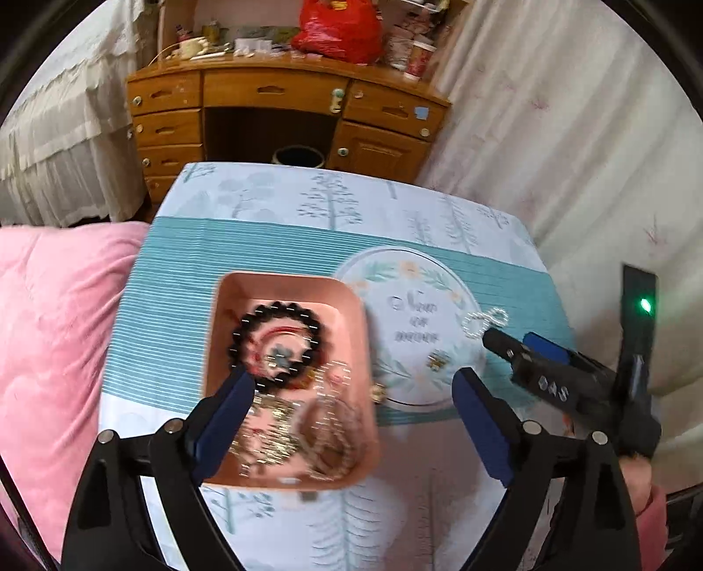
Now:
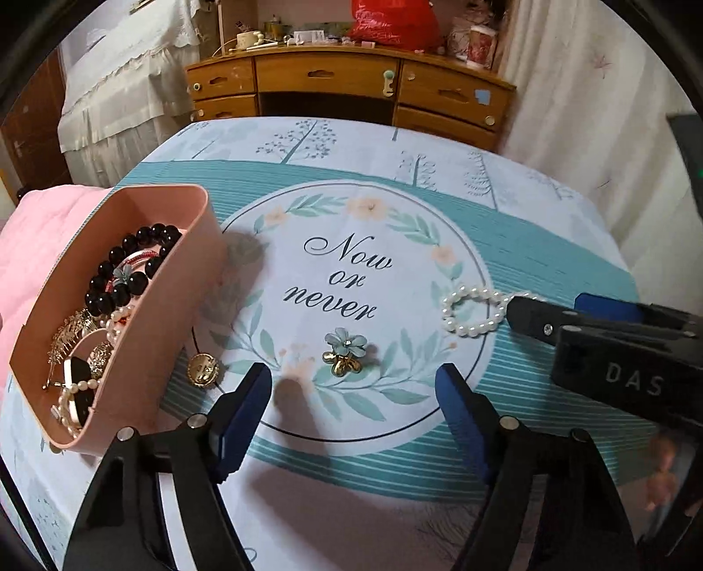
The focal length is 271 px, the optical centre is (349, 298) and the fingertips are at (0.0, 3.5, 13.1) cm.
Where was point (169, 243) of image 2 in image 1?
[309, 320]
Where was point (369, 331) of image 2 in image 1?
[442, 347]
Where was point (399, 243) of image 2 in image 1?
[433, 292]
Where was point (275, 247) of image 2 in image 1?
[374, 308]
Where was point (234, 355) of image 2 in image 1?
[385, 378]
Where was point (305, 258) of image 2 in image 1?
[394, 313]
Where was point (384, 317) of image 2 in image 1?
[443, 338]
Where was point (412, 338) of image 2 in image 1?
[457, 345]
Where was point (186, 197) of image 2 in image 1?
[328, 287]
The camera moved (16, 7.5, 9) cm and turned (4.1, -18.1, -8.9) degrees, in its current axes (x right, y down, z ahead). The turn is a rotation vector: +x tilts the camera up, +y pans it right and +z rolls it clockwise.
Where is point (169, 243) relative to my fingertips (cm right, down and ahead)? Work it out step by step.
Match in image 1: (309, 320)
Lens distortion: too large to triangulate
Estimated depth ≈ 15.2 cm
Right of the camera ≈ -12.3 cm
Down from the camera ≈ -3.7 cm
From the fingertips = (right, down, depth) - fingertips = (-12.3, -3.7, 15.2) - (0.0, 3.5, 13.1) = (-12.3, -7.2, 2.1) cm
Would the fingertips close on that exact spot? no
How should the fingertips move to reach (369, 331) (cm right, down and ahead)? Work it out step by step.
Match in image 1: (442, 347)
Lens distortion: small
Corrected for the turn = (442, 347) rotated by (-4.1, 18.1, 8.9) degrees = (543, 403)
Disparity in x = 543 - 369 = 174 px
Pixels from centre = 543 - 349 = 194 px
Depth = (focal length · move right - pixels from centre · move ahead) / disparity = (271 · 16 - 194 · 9) / 174 = (4336 - 1746) / 174 = 2590 / 174 = 14.9 cm
Right of the camera = (x - centre x) · depth / focal length = (369 - 349) · 14.9 / 271 = 1.1 cm
Down from the camera = (y - centre y) · depth / focal length = (331 - 298) · 14.9 / 271 = 1.8 cm
From the fingertips = (right, down, depth) - fingertips = (1.1, 1.8, 14.9) - (0.0, 3.5, 13.1) = (1.1, -1.7, 1.8) cm
Would the fingertips close on that exact spot? no
